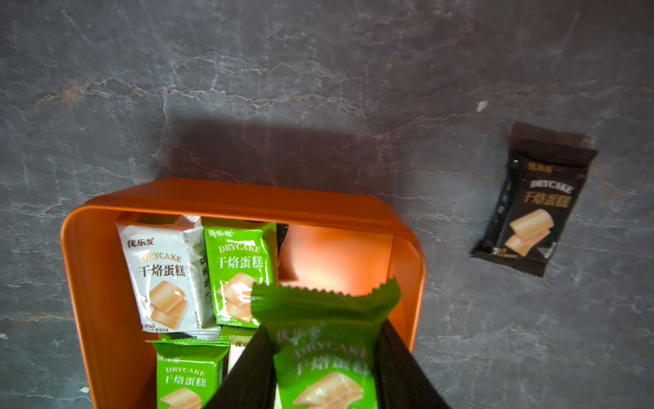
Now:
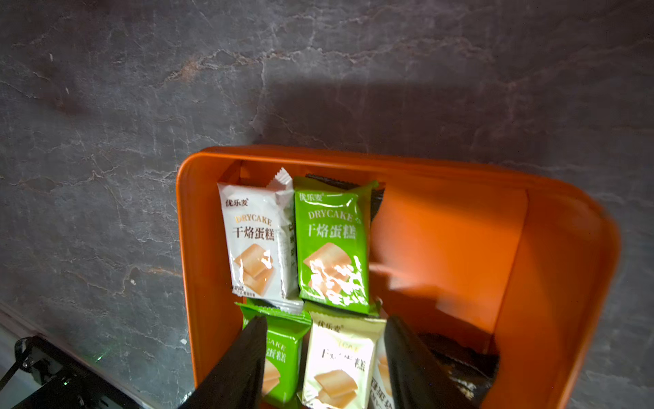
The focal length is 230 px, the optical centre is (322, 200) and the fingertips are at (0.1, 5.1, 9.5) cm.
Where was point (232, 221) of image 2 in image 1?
[137, 260]
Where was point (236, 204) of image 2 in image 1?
[140, 244]
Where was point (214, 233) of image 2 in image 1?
[114, 274]
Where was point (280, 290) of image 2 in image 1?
[195, 321]
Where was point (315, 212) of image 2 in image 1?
[225, 246]
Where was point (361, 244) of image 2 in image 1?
[269, 271]
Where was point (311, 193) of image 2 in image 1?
[220, 229]
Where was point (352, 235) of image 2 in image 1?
[260, 264]
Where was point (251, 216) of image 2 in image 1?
[158, 254]
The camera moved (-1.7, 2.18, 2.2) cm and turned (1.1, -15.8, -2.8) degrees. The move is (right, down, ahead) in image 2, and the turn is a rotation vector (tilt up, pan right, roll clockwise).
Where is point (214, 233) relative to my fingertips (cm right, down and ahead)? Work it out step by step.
Same point in image 1: (114, 274)
Lens distortion: small
With the camera's turn undone = (114, 274) rotated by (-1.1, 15.8, 2.8) degrees = (205, 258)
Shift in y = 258 - 233 = 25 px
Pixels from centre = 258 - 200 = 58 px
Depth = (focal length * move down - pixels from centre * move ahead) / shift = (230 * 2.18 - 58 * 2.2) / 25 = (501.4 - 127.6) / 25 = 373.8 / 25 = 15.0 cm
Right of the camera = (x - centre x) * depth / focal length = (214 - 322) * 15.0 / 230 = -7.0 cm
Down from the camera = (y - centre y) * depth / focal length = (233 - 200) * 15.0 / 230 = 2.2 cm
Offset = (right, down, depth) - fingertips = (-7.0, 2.2, 15.0) - (0.1, 5.1, 9.5) = (-7.1, -2.9, 5.5) cm
Is that point where the fingertips would close? no
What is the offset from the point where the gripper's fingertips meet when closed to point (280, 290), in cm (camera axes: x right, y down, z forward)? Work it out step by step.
Same point in image 1: (195, 321)
Lens distortion: small, but non-square pixels can throw off triangulation
Depth ≈ 15.4 cm
Right of the camera ≈ -2.8 cm
Down from the camera ≈ 5.6 cm
Offset = (right, down, depth) - fingertips = (-2.8, 5.6, 15.4) - (0.1, 5.1, 9.5) = (-2.9, 0.5, 5.9) cm
Is that point where the fingertips would close? no
